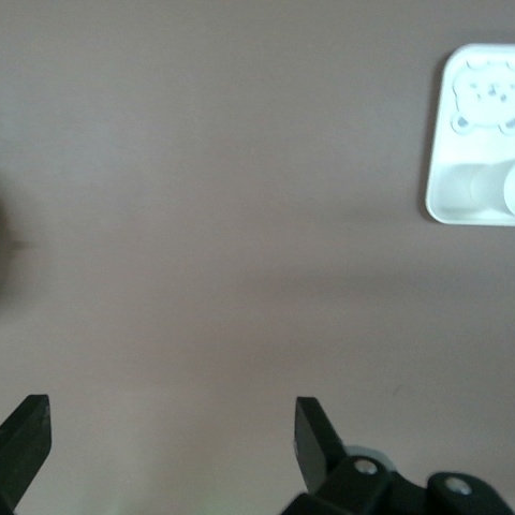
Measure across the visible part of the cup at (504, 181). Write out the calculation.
Physical size ≈ 6.3 cm
Edges: (504, 161), (504, 212)
Size in the image = 212 - 161 = 51 px
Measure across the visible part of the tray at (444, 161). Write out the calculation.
Physical size ≈ 22.6 cm
Edges: (481, 44), (481, 224)
Size in the image = 224 - 44 = 180 px
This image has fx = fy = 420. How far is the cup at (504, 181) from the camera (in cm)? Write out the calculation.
Distance = focal length * physical size / size in the image = 420 * 6.3 / 51 = 51.9 cm
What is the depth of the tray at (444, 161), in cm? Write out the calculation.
Distance = focal length * physical size / size in the image = 420 * 22.6 / 180 = 52.7 cm
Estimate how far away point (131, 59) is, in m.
0.537
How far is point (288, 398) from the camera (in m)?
0.628
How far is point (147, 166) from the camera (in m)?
0.565
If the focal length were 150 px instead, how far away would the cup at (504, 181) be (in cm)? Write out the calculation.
Distance = focal length * physical size / size in the image = 150 * 6.3 / 51 = 18.5 cm
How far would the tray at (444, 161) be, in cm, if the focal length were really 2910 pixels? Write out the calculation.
Distance = focal length * physical size / size in the image = 2910 * 22.6 / 180 = 365.4 cm
